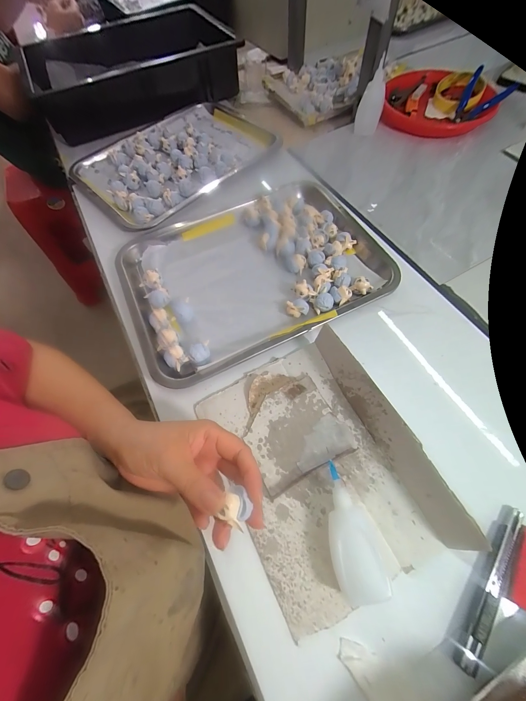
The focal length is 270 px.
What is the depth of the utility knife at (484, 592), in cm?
22.7
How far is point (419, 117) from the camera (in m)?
0.536
